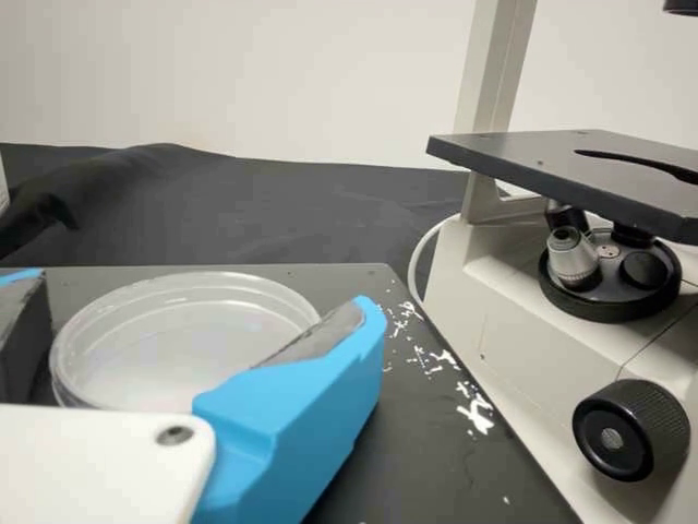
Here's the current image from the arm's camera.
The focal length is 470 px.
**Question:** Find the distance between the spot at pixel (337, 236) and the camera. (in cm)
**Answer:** 60.5

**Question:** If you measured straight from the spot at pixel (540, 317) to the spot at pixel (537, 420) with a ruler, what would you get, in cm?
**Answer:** 6.5

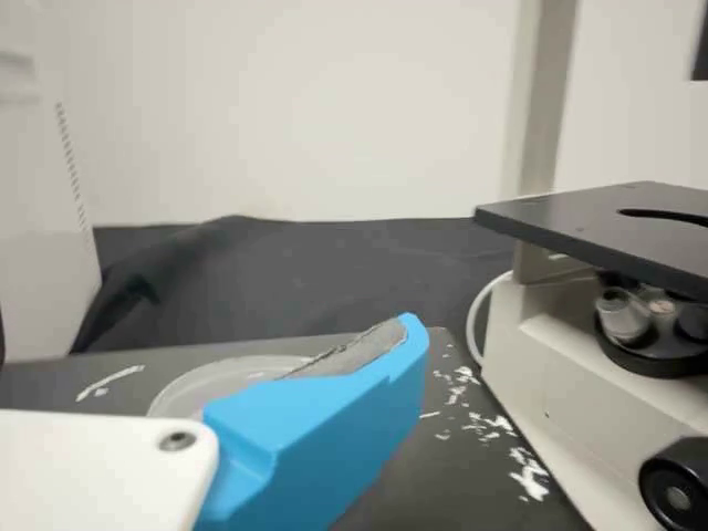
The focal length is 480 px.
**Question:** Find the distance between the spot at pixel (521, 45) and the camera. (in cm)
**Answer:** 36.1

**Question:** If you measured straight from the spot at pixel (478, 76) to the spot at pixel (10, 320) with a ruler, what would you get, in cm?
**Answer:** 83.4

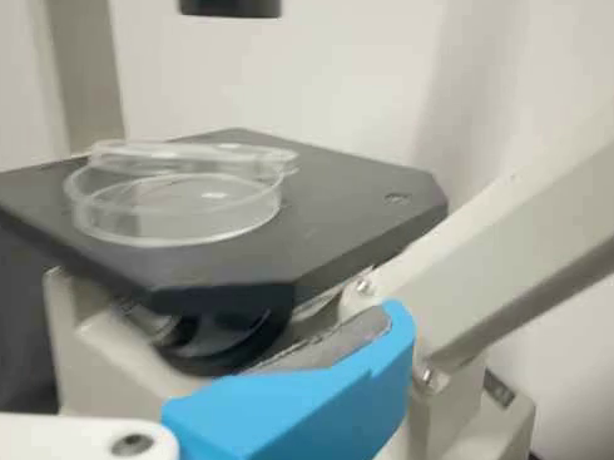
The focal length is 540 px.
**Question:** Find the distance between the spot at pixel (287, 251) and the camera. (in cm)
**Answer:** 20.4

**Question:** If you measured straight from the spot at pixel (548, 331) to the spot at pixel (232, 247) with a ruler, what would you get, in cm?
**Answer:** 27.9

